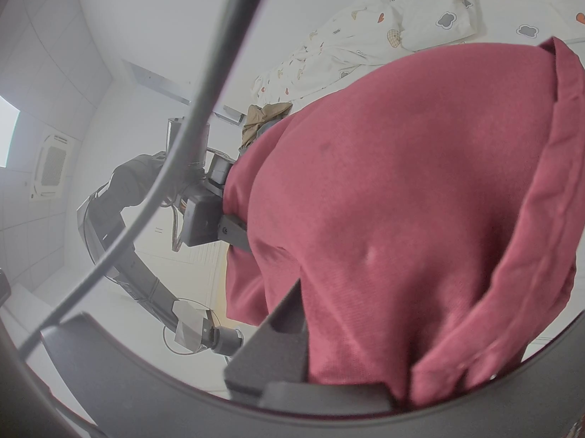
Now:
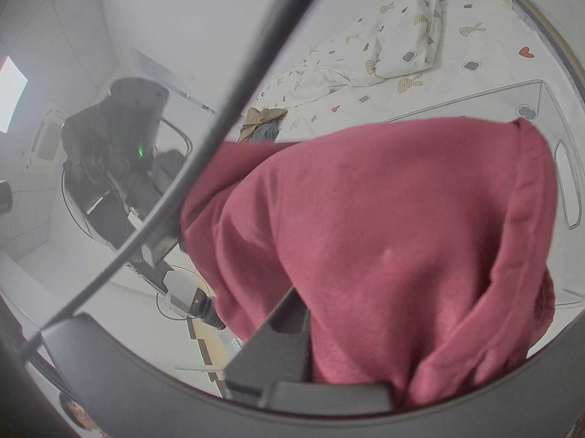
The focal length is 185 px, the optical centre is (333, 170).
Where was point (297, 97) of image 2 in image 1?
[302, 87]
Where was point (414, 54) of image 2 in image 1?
[454, 16]
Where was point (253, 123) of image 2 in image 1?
[255, 122]
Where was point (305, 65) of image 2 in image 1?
[306, 51]
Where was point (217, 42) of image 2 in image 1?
[208, 40]
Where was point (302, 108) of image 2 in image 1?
[309, 99]
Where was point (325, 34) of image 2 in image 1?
[326, 14]
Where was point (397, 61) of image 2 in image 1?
[430, 27]
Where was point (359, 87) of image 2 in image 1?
[379, 66]
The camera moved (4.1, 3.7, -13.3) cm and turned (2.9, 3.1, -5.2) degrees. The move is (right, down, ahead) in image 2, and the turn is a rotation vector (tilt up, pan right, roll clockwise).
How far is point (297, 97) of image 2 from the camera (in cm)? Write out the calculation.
Match in image 1: (302, 87)
Lens distortion: small
Without the rotation = (302, 87) rotated by (-2.9, -3.1, 5.2) degrees = (300, 94)
Disparity in x = 300 - 297 = 3 px, too small to triangulate
Estimated depth ≈ 101.0 cm
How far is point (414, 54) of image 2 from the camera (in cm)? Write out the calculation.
Match in image 1: (454, 16)
Lens distortion: too large to triangulate
Estimated depth ≈ 43.5 cm
